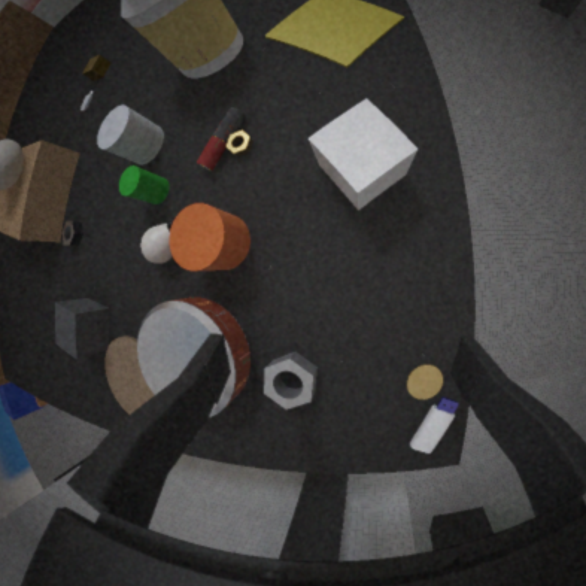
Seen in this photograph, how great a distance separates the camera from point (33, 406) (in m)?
1.541

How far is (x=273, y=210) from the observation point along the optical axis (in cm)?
18.2

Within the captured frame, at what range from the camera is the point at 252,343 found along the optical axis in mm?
194

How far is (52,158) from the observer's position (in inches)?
7.88

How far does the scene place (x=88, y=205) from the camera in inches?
9.09

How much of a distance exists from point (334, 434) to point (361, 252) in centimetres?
13.3

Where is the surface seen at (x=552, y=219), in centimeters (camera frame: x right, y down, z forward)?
(102.0, -29.7, 71.6)

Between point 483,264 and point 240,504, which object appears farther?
point 483,264

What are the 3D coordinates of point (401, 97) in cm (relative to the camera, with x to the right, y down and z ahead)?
(7.5, -14.2, 15.3)

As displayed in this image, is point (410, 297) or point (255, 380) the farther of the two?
point (255, 380)

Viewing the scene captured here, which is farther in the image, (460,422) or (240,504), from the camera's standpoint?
(240,504)

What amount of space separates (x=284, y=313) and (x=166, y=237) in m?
0.100

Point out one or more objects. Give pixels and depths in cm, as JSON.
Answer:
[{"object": "bulb", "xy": [157, 243], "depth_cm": 17.8}, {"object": "coin", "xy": [424, 382], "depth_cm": 16.5}, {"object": "can", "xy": [184, 336], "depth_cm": 16.7}, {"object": "nut", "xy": [282, 389], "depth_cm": 18.3}, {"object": "cylinder", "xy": [208, 239], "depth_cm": 15.3}, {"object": "block", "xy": [363, 152], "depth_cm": 12.6}]

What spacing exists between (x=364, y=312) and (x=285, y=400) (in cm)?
7.8

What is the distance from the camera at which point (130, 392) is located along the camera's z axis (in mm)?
227

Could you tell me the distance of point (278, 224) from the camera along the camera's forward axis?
18.2cm

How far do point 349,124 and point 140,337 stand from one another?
0.192 meters

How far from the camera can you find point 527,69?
0.638 metres
